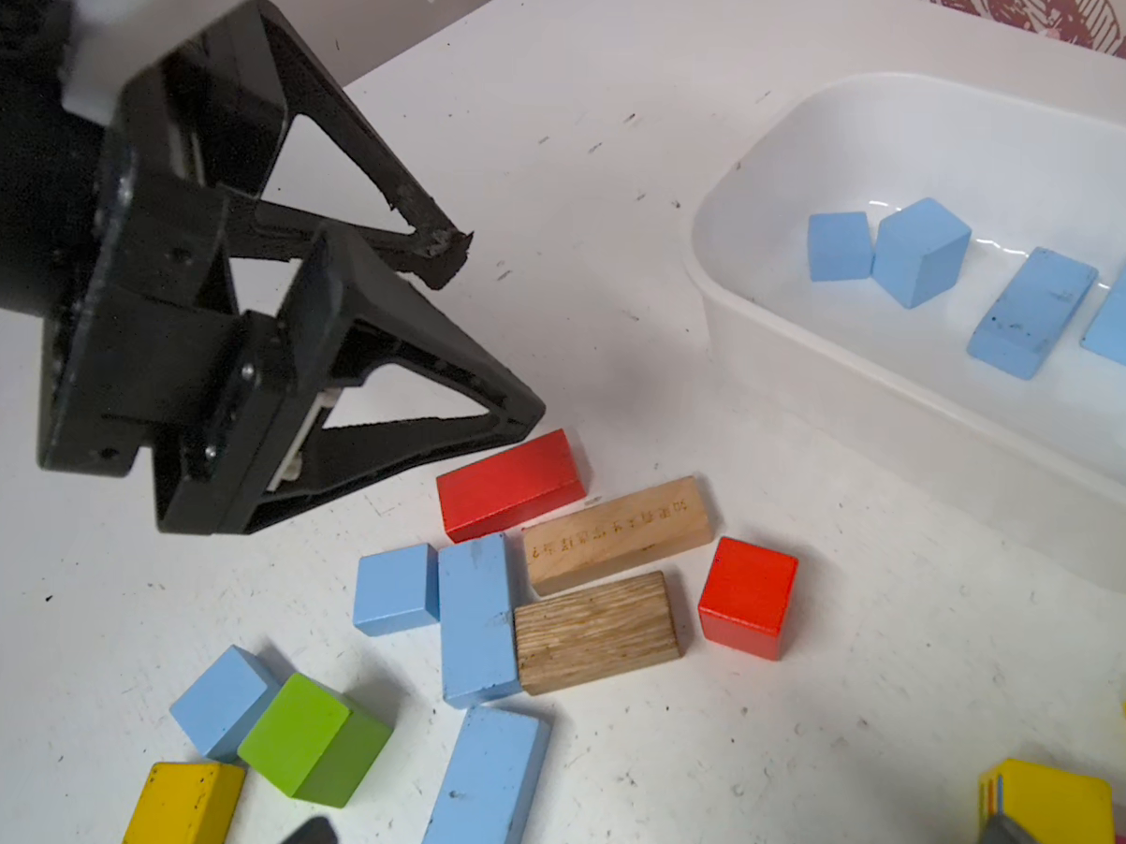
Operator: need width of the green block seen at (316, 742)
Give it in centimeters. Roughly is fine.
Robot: 4 centimeters
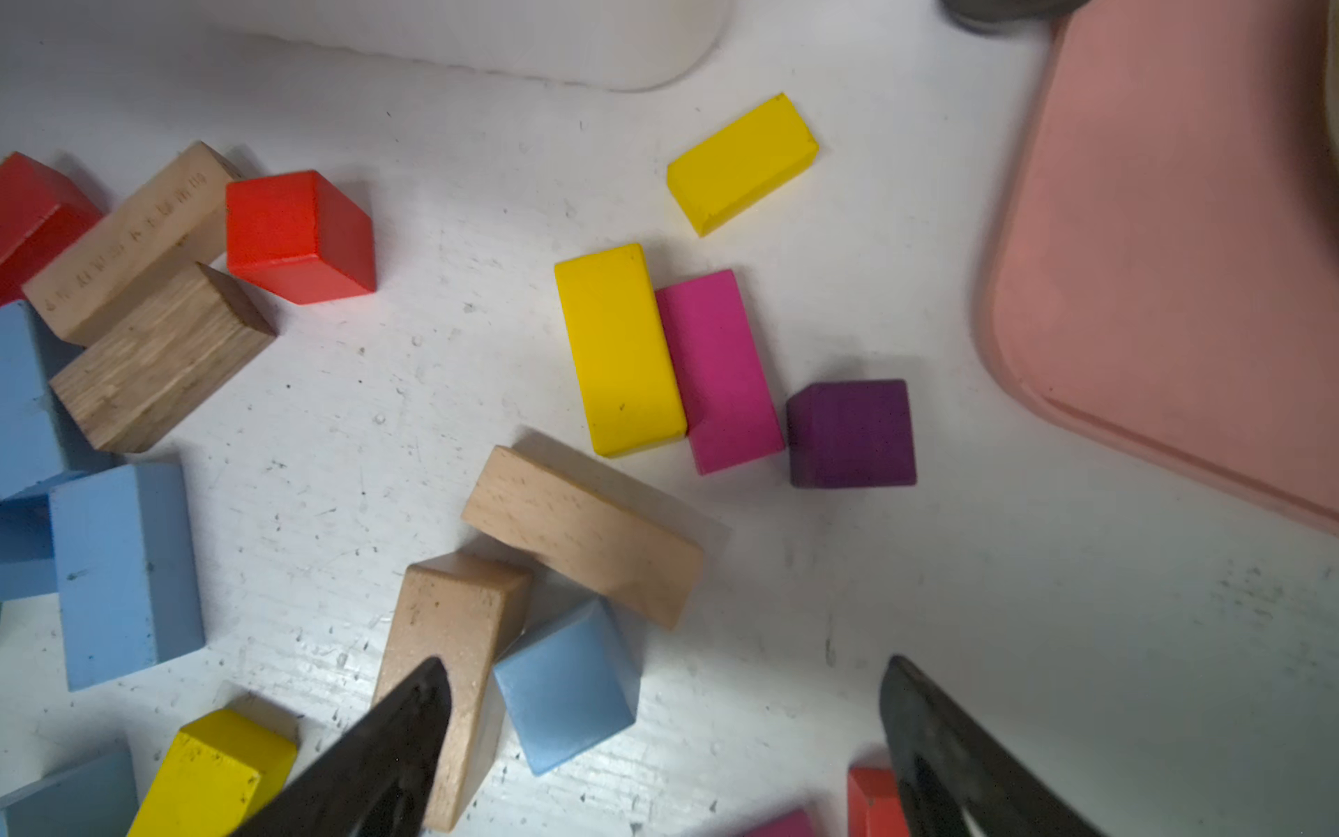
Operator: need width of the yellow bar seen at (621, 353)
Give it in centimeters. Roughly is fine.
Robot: 3 centimeters
